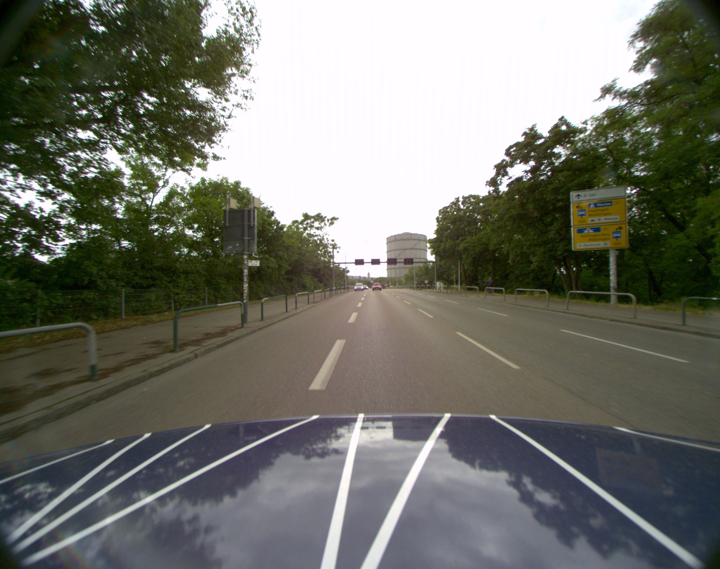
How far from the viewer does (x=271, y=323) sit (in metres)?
10.4

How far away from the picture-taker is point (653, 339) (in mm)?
7061

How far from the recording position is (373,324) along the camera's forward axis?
33.5 ft

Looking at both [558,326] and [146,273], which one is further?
[146,273]

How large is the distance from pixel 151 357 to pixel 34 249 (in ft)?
20.2

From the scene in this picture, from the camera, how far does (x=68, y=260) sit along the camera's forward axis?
894cm

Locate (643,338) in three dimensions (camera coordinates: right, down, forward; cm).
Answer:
(810, 154, 723)

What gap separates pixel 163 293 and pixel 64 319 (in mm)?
3728

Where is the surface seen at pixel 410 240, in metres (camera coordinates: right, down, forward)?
(7.62, -6.64, 38.47)

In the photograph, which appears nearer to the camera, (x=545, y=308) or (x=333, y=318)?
(x=333, y=318)

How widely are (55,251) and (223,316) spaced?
19.5ft

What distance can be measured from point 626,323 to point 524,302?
8.73 metres

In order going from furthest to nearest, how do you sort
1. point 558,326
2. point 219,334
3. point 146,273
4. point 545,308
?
point 545,308 > point 146,273 > point 558,326 > point 219,334

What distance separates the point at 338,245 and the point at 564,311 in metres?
33.0

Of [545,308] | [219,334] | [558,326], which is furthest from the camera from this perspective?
[545,308]

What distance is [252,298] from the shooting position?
20133 millimetres

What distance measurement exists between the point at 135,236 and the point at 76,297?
4089 mm

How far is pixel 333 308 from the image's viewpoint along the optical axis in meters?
16.6

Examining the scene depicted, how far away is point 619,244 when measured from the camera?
1298 cm

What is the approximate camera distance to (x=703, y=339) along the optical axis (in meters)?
6.67

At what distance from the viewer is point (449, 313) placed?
1253 cm

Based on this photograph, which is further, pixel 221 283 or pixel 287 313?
pixel 221 283

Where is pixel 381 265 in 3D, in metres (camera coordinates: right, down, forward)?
(4.16, -3.69, 50.37)
